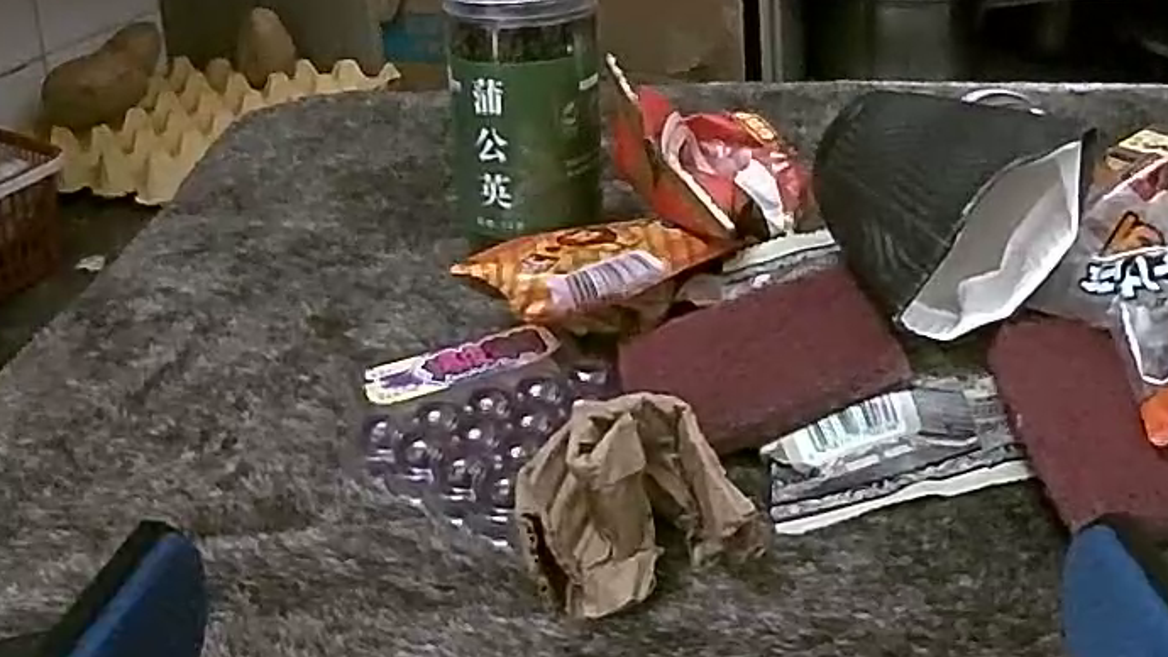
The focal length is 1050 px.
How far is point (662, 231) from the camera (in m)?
0.36
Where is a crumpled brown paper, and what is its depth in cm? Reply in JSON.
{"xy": [628, 500], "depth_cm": 25.3}
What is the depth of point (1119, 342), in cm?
28.7
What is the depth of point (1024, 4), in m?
1.06
